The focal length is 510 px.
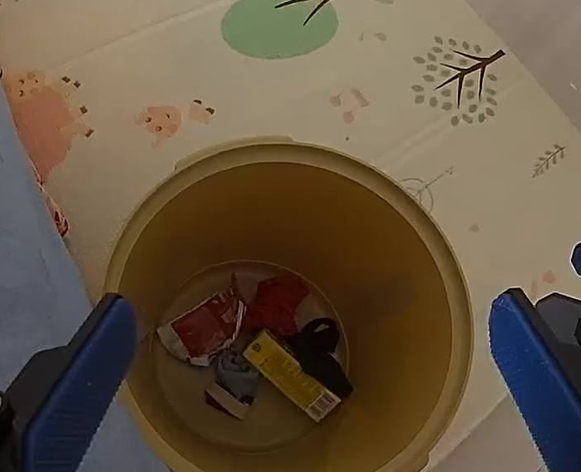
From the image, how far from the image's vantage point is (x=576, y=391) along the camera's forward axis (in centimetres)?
7.6

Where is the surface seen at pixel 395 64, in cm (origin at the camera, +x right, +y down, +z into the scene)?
(17.5, -28.4, 80.7)

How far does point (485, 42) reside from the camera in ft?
2.886

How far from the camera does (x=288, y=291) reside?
0.615m

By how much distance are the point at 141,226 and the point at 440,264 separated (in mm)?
235

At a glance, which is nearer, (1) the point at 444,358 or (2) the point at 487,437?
(1) the point at 444,358

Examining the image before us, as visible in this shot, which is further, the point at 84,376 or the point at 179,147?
the point at 179,147

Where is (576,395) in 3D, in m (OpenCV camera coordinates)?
(0.048, 0.029, 0.076)

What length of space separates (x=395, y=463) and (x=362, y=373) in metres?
0.225

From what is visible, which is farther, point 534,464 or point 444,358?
point 534,464

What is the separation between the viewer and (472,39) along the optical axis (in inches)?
34.45

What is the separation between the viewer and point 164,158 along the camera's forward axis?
2.180 feet

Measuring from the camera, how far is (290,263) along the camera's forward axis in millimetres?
604

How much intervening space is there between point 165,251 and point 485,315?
46.6cm

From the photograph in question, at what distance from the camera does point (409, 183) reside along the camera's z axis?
0.732 m

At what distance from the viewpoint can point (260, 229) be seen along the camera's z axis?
0.539 meters

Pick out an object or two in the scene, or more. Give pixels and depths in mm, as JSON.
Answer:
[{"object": "yellow bin", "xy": [445, 273], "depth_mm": 402}]

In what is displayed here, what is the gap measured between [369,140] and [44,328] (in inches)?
24.95
